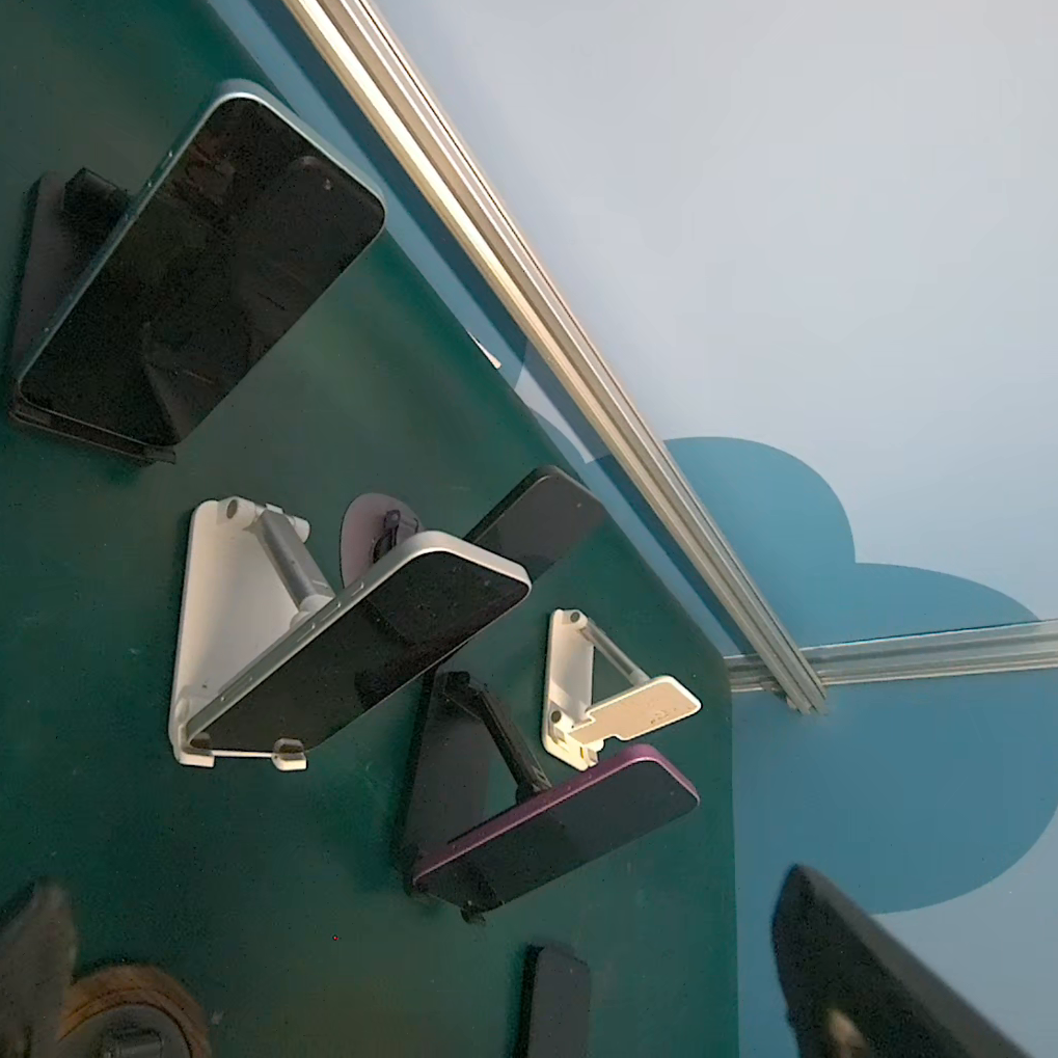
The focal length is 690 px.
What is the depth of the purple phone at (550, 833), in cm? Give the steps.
Real span ≈ 14.6 cm
Edges: (432, 894), (676, 770)
Apparent span = √((676 - 432)² + (894 - 770)²) = 274 px
Distance = focal length · real span / apparent span = 690 · 14.6 / 274 = 36.8 cm
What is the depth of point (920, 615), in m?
0.741
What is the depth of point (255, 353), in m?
0.276
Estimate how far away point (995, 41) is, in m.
0.367
